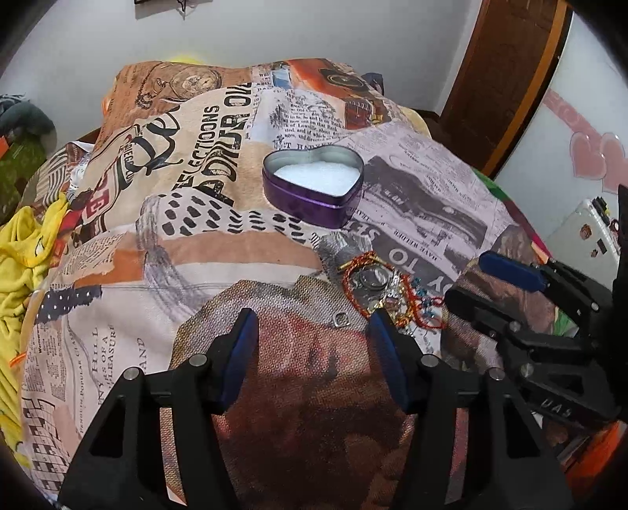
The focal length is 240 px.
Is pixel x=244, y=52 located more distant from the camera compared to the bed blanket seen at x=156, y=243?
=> yes
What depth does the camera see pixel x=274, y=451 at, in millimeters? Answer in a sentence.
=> The estimated depth of pixel x=274, y=451 from the camera is 86 mm.
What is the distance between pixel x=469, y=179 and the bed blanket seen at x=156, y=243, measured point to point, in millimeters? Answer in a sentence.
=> The actual distance between pixel x=469, y=179 and the bed blanket seen at x=156, y=243 is close to 386 mm.
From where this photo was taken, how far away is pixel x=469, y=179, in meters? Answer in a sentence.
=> In this image, the depth of pixel x=469, y=179 is roughly 0.294 m.
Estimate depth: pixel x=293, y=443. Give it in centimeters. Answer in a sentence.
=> Pixel x=293, y=443 appears at a camera distance of 8.9 cm.
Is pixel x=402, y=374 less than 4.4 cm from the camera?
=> no
